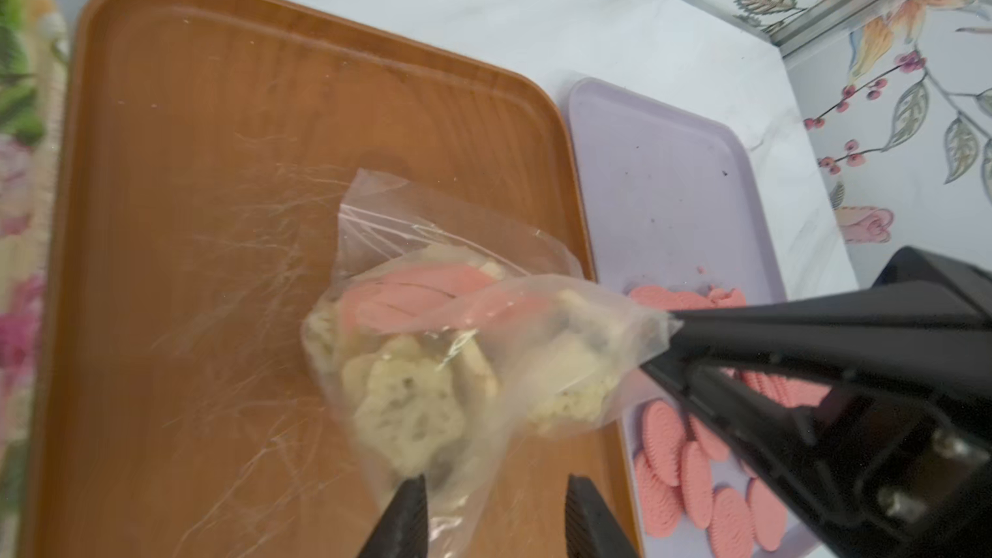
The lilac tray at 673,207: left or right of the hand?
Right, I think.
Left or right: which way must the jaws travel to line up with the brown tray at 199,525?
I'd say left.
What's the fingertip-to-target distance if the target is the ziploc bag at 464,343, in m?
I'd put it at 0.038 m.
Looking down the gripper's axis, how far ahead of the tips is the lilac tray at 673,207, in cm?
Around 24.6 cm to go.
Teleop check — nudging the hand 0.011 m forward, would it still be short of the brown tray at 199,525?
yes
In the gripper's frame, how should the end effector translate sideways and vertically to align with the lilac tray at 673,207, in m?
Move 0.129 m right and 0.030 m down.
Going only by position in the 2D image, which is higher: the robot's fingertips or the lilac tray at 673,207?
In the 2D image, the lilac tray at 673,207 appears higher than the robot's fingertips.
